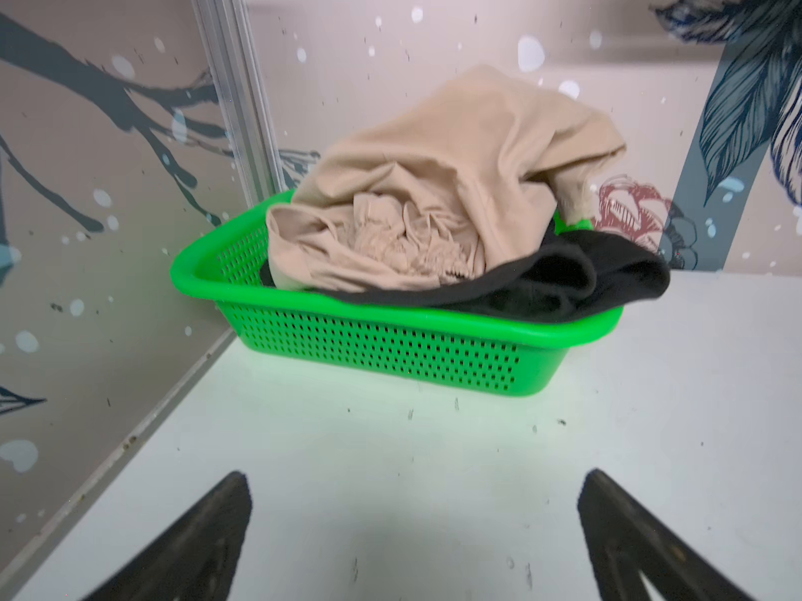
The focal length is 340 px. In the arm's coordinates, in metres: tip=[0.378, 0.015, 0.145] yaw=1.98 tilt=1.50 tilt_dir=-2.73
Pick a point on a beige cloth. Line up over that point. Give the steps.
Beige cloth: at (422, 203)
Where the gripper would land: below the image
Offset right in the image: about 0.014 m
Offset up in the image: about 0.245 m
Image right, in the arm's axes = (cos(yaw), sin(yaw)) = (cos(1.98), sin(1.98)) = (-0.398, 0.917)
Image up, in the arm's axes = (-sin(yaw), cos(yaw)) = (-0.917, -0.398)
Move = offset right * image right + offset up * image up = 0.014 * (-0.398, 0.917) + 0.245 * (-0.917, -0.398) = (-0.230, -0.085) m
Goal = tip + move = (0.378, 0.015) + (-0.230, -0.085) = (0.148, -0.070) m
Distance to move = sqrt((-0.230)^2 + (-0.085)^2) = 0.245 m
Lined up to begin with (within 0.02 m)? 0.245 >= 0.02, so no
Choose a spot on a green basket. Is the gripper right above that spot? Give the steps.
Green basket: at (432, 345)
Where the gripper would land: below the image
Offset right in the image: about 0.017 m
Offset up in the image: about 0.148 m
Image right, in the arm's axes = (cos(yaw), sin(yaw)) = (cos(1.98), sin(1.98)) = (-0.398, 0.917)
Image up, in the arm's axes = (-sin(yaw), cos(yaw)) = (-0.917, -0.398)
Move = offset right * image right + offset up * image up = 0.017 * (-0.398, 0.917) + 0.148 * (-0.917, -0.398) = (-0.142, -0.043) m
Goal = tip + move = (0.378, 0.015) + (-0.142, -0.043) = (0.236, -0.028) m
Distance to move = sqrt((-0.142)^2 + (-0.043)^2) = 0.148 m
Lined up (within 0.02 m)? 0.148 >= 0.02, so no
